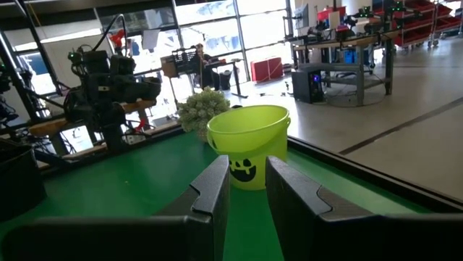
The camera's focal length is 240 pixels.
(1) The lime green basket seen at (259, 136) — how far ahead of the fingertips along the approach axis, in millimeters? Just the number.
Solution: 204
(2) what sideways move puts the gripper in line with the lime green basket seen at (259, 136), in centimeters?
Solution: right 3.0
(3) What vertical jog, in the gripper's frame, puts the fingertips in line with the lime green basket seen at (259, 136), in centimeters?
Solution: down 6.7
